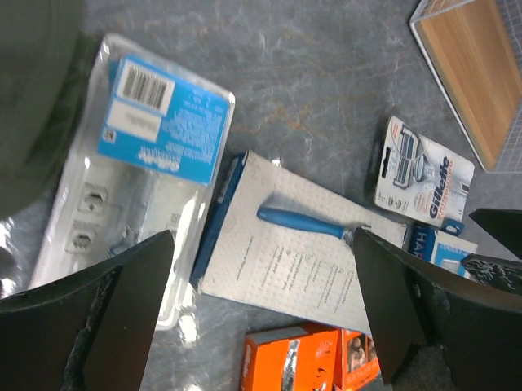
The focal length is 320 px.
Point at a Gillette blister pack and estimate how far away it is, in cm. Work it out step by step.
Pixel: (425, 179)
Opposite edges: (409, 217), (434, 142)
Size in the image = sqrt((434 - 409)^2 + (217 - 142)^2) = 79 px
Physical size ≈ 10.3 cm
Distance from the camera = focal length * physical size / size in the image = 320 * 10.3 / 79 = 41.7 cm
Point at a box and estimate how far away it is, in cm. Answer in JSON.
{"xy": [290, 358], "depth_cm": 29.9}
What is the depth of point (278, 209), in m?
0.255
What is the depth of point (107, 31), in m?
0.213
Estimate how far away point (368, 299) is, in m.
0.128
